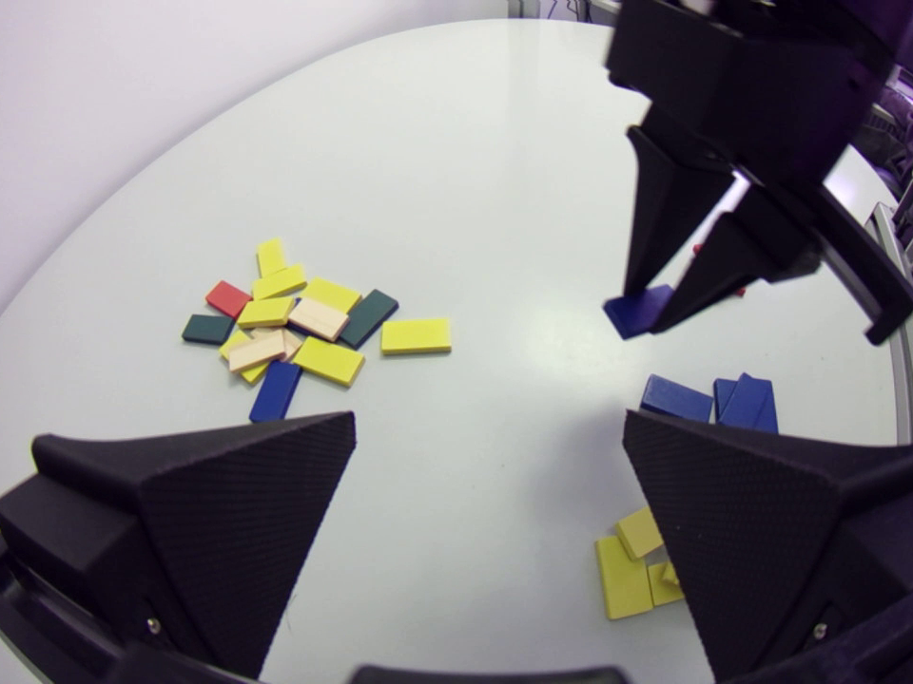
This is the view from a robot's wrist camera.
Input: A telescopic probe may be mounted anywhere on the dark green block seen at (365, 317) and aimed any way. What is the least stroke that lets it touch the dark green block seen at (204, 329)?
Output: 0.087 m.
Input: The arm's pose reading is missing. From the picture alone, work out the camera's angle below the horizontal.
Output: 55 deg.
